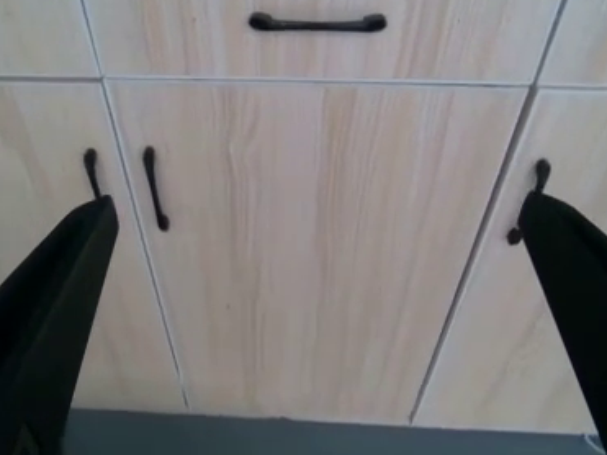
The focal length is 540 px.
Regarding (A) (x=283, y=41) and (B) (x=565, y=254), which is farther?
(A) (x=283, y=41)

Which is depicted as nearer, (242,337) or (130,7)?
(130,7)

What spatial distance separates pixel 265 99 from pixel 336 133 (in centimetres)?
8.1

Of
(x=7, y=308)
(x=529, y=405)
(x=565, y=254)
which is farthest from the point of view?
(x=529, y=405)

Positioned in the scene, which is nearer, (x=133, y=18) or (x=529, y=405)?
(x=133, y=18)

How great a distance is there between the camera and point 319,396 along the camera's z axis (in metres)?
1.01

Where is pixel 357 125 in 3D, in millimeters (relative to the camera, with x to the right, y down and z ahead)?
(54, -102, 537)

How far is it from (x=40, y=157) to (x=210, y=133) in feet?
0.64

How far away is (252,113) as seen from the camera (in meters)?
0.53

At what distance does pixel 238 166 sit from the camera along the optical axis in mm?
576

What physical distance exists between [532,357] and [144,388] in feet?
2.32

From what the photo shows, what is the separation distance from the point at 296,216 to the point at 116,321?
0.39m

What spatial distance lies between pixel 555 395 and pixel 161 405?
0.77 m

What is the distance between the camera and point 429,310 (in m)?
0.78

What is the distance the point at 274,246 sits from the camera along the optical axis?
67.4cm

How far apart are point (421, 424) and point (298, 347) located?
1.327 feet

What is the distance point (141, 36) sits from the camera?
466mm

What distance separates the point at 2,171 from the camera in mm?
586

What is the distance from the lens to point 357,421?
1102 millimetres

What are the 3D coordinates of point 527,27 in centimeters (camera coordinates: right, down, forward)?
(19.1, -17.1, 46.3)

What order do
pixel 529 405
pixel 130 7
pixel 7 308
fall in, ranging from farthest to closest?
1. pixel 529 405
2. pixel 130 7
3. pixel 7 308

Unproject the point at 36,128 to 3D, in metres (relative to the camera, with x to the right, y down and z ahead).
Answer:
(-0.275, -0.102, 0.539)

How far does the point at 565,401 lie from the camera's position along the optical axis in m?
1.02
